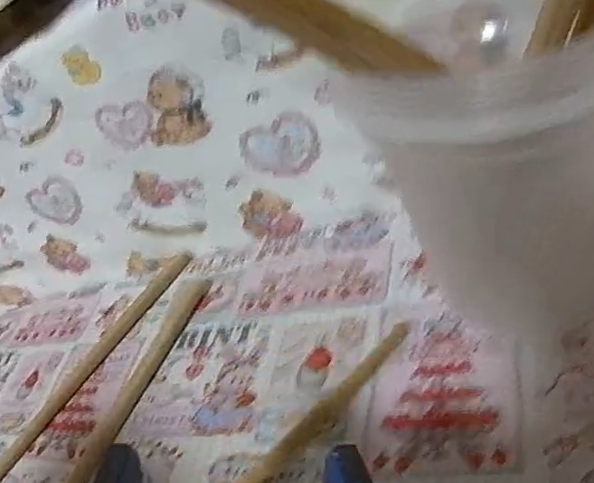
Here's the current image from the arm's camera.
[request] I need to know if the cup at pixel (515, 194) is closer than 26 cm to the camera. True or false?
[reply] True.
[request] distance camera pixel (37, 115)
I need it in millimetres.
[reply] 245 mm.
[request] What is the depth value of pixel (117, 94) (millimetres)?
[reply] 234 mm.
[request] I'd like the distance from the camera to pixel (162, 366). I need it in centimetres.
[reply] 24.5 cm.
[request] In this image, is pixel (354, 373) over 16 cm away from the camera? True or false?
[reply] True.
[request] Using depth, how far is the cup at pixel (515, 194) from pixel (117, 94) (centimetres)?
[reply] 17.5 cm.
